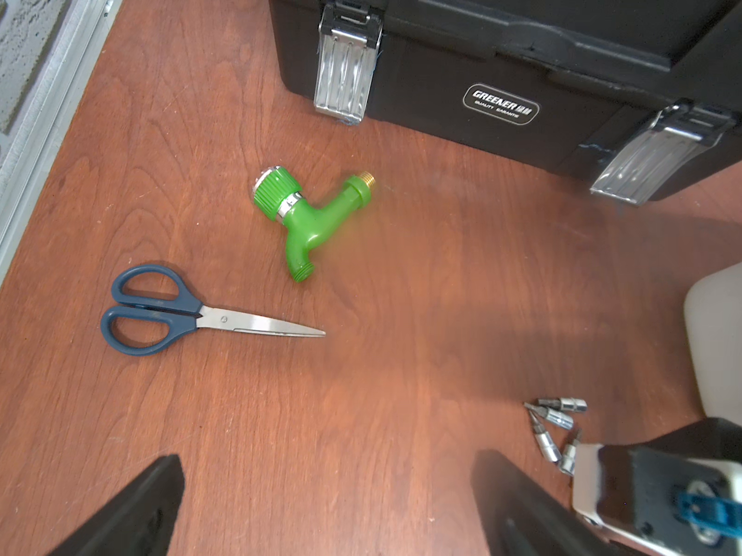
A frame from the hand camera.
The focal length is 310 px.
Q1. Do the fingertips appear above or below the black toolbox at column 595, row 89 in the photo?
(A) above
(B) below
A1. (B) below

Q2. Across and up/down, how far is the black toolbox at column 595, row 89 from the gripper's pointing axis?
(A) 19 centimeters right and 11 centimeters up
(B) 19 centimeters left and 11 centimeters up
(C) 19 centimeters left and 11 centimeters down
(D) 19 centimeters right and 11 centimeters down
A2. (A) 19 centimeters right and 11 centimeters up

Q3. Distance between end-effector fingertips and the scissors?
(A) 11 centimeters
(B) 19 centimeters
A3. (B) 19 centimeters

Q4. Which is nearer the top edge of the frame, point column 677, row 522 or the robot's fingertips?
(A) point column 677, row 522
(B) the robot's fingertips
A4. (B) the robot's fingertips

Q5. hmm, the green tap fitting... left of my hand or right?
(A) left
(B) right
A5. (A) left

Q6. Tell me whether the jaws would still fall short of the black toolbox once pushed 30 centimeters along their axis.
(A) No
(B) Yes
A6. (A) No

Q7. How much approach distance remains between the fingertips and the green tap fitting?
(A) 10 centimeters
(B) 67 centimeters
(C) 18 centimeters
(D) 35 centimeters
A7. (C) 18 centimeters

